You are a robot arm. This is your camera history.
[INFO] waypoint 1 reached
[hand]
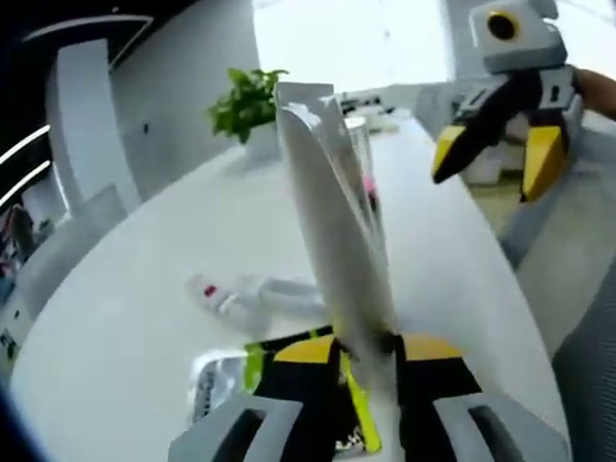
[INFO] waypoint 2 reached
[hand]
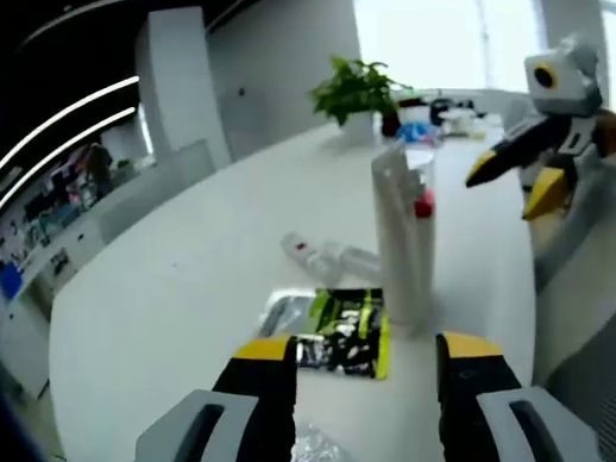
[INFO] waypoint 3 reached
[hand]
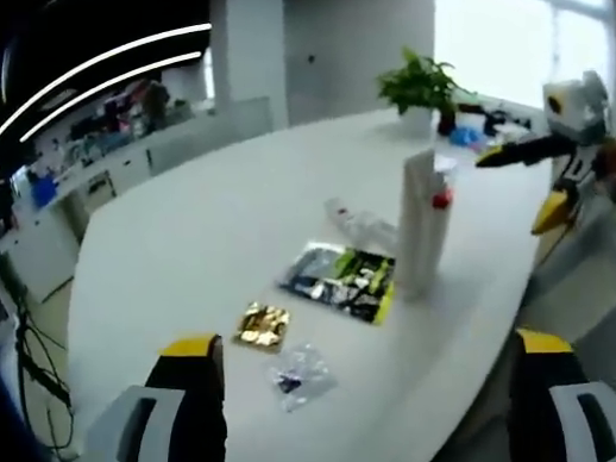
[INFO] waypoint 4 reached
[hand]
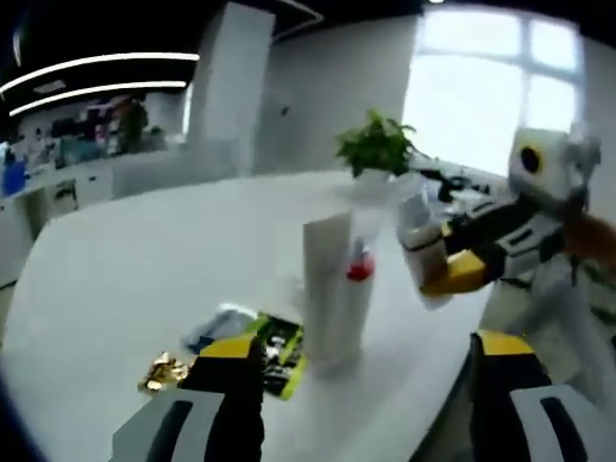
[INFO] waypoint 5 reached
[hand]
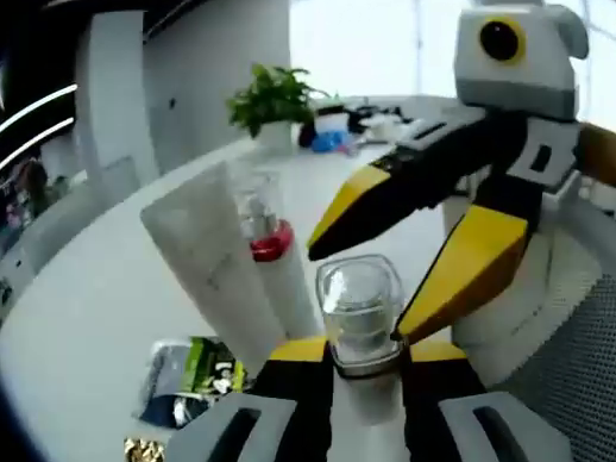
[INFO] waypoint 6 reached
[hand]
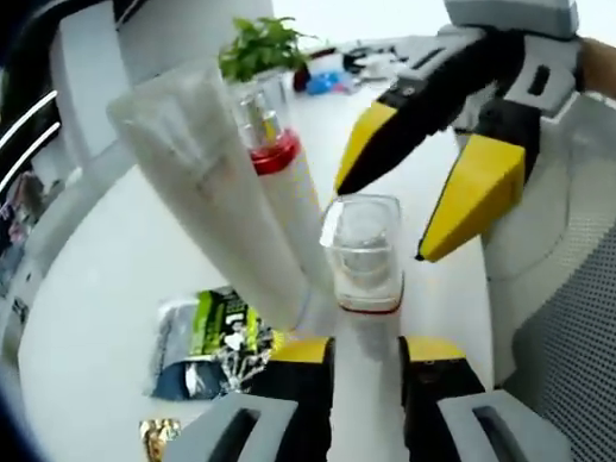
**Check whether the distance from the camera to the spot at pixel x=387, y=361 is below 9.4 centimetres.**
nope

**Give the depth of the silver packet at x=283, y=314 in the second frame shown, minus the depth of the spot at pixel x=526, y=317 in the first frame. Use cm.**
15.1 centimetres

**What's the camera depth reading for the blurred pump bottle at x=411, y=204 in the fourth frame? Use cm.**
approx. 14.8 centimetres

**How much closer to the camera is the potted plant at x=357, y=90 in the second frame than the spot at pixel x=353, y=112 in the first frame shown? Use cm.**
18.4 centimetres

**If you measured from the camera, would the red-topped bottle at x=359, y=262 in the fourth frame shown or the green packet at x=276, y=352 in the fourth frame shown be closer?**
the red-topped bottle

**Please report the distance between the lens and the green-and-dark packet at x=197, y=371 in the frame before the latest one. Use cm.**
approx. 21.6 centimetres

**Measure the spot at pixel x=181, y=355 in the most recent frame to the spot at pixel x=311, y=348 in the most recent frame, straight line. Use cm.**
approx. 17.4 centimetres

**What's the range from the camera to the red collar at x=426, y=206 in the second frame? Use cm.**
approx. 19.2 centimetres

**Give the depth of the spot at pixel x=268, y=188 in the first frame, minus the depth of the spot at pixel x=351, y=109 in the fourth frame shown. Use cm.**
-191.9 centimetres

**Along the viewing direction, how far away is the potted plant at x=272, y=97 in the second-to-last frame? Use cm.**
approx. 83.8 centimetres

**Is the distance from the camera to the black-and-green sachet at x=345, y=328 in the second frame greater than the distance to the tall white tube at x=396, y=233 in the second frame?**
yep

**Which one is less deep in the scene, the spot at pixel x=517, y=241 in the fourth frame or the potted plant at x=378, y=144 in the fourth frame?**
the spot at pixel x=517, y=241 in the fourth frame

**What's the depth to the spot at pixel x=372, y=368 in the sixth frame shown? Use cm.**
approx. 15.3 centimetres

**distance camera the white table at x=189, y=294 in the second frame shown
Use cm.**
approx. 38.1 centimetres

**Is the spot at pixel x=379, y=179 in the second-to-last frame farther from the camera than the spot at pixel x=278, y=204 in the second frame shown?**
nope

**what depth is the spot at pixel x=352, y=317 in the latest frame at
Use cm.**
approx. 18.7 centimetres

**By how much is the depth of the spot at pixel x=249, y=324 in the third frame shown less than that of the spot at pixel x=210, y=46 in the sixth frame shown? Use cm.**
161.2 centimetres

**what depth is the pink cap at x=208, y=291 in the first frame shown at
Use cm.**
approx. 26.1 centimetres

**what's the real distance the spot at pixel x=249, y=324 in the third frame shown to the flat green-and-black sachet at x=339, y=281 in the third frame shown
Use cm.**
approx. 13.2 centimetres

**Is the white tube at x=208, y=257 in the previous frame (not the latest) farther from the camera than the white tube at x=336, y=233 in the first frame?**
yep

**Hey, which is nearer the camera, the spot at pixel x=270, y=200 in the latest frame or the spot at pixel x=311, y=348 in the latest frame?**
the spot at pixel x=311, y=348 in the latest frame

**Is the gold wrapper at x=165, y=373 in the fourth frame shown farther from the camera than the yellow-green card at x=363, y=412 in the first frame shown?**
yep

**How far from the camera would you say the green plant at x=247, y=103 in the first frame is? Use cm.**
approx. 79.9 centimetres

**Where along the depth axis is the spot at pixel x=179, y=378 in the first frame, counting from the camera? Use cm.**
approx. 19.8 centimetres

